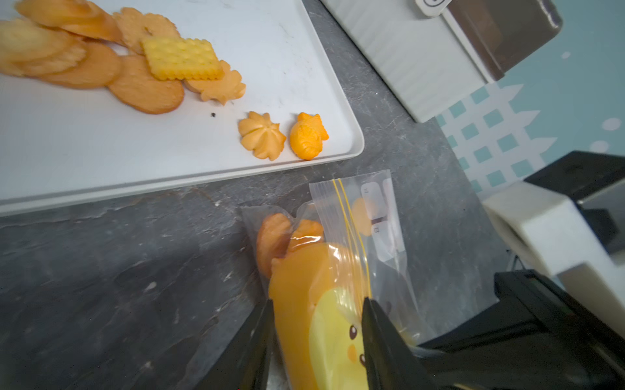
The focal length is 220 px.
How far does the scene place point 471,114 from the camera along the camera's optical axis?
1.710ft

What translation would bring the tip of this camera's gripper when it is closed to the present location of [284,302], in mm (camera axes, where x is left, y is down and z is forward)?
(18, 12, 34)

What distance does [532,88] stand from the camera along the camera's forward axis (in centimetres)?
44.1

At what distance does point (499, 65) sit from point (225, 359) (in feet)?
1.507

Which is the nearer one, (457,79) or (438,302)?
(438,302)

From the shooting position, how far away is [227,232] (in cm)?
15.1

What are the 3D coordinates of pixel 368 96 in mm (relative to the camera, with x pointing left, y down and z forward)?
(-89, -145, 363)

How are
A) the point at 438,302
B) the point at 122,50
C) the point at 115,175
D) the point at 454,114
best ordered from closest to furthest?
the point at 115,175, the point at 122,50, the point at 438,302, the point at 454,114

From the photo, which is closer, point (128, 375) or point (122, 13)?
point (128, 375)

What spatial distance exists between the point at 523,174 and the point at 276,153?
1.825 feet

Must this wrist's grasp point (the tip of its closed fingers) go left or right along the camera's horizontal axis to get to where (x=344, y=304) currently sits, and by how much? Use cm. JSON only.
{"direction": "right", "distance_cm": 1.9}

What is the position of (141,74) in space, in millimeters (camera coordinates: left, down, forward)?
(117, -72, 146)

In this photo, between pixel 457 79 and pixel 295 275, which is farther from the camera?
pixel 457 79

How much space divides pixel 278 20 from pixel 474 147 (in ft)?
1.666

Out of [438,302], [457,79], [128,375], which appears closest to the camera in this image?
[128,375]

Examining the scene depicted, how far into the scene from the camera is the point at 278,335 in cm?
13.1

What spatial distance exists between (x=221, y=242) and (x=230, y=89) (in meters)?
0.112

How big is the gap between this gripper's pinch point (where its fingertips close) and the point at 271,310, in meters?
0.021

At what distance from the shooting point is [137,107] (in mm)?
140

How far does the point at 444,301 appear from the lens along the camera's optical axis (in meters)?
0.271

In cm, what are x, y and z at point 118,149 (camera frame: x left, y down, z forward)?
(11.7, -2.2, 13.0)

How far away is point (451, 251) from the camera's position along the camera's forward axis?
0.329m

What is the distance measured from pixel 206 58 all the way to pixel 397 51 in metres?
0.331

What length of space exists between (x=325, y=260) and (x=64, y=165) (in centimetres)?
14.9

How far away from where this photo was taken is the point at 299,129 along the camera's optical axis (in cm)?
20.6

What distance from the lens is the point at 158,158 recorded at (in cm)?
14.1

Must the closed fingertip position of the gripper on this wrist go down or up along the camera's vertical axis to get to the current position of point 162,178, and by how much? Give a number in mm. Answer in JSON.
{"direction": "up", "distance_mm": 57}
